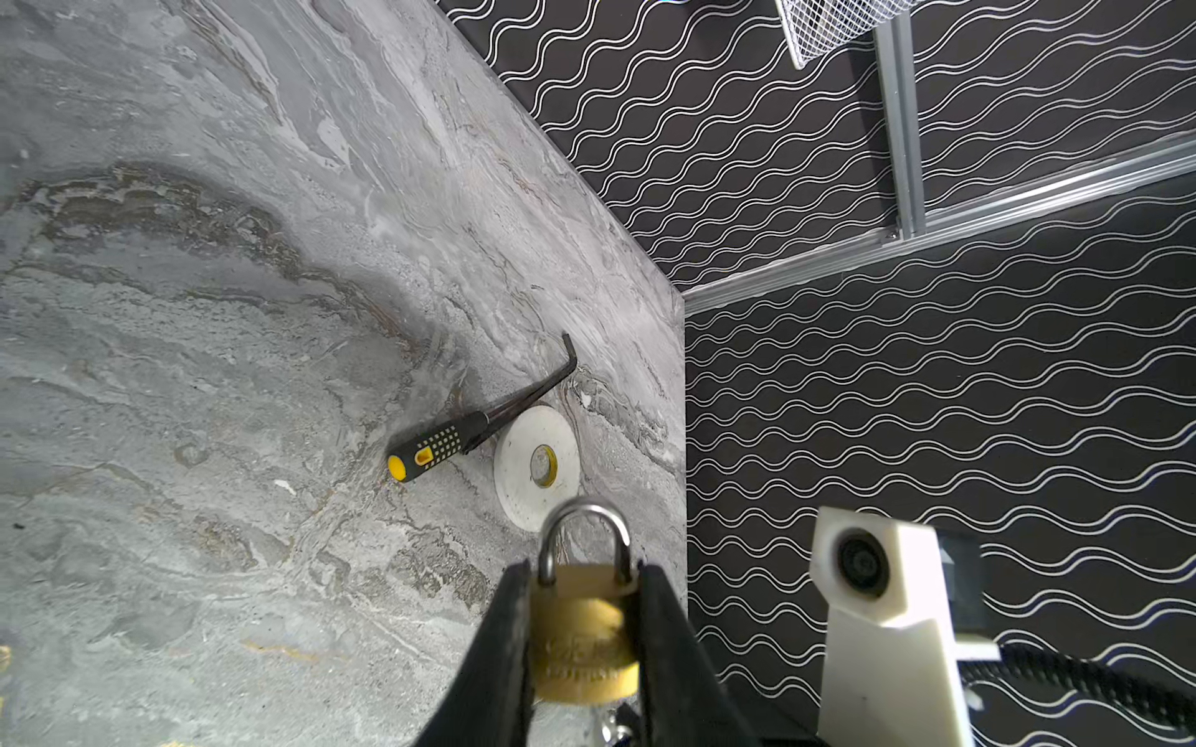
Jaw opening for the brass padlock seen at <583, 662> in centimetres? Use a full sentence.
A grasp on the brass padlock seen at <583, 662> requires a jaw opening of about 2.0 cm.

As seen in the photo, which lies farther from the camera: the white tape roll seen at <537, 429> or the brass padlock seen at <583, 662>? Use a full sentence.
Between the white tape roll seen at <537, 429> and the brass padlock seen at <583, 662>, the more distant from the lens is the white tape roll.

